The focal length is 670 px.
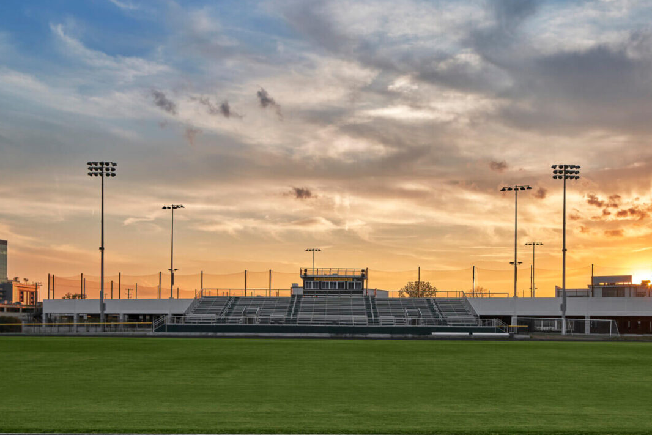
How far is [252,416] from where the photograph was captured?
16560mm

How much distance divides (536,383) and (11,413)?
54.6ft

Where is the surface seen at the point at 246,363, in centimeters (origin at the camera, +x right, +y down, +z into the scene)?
(-361, 673, 3068)

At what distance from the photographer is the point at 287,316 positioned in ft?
253

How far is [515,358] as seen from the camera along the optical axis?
34.0m

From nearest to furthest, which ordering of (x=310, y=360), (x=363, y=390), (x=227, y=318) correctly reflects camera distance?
(x=363, y=390) < (x=310, y=360) < (x=227, y=318)

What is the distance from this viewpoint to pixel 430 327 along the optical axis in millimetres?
64108

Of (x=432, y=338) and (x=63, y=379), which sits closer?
(x=63, y=379)

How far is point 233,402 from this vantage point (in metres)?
19.0

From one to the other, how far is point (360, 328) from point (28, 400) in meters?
48.2

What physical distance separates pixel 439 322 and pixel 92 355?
4662 cm

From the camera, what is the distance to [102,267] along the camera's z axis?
65.5 metres

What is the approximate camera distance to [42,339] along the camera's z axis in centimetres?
4866

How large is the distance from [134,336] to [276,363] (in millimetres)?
27175

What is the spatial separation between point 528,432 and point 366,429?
11.9 ft

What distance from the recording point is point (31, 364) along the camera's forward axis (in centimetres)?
2979

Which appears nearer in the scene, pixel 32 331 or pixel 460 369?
pixel 460 369

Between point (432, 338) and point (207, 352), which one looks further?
point (432, 338)

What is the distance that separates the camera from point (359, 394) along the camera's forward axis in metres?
20.7

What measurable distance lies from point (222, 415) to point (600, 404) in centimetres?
1069

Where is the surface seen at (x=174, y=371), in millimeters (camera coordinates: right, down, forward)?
(-6148, 6286, 27340)

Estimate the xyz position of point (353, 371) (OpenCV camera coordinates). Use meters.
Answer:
(1.14, 6.39, 27.35)

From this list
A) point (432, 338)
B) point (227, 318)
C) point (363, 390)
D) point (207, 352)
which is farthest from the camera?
point (227, 318)
